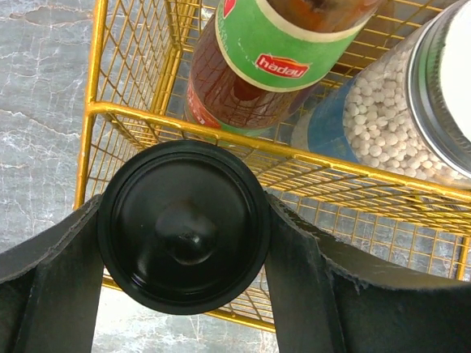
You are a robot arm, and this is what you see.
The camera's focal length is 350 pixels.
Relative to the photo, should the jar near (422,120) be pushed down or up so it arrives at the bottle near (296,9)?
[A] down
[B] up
B
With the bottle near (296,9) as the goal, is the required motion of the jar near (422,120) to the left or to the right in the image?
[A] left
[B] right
A
